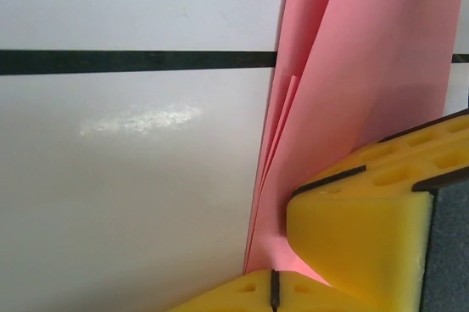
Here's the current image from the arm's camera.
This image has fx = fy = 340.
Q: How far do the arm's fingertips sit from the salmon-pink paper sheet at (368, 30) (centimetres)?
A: About 9 centimetres
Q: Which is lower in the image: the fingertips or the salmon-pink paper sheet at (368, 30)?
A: The fingertips
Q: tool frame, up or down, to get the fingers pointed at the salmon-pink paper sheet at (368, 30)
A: Up
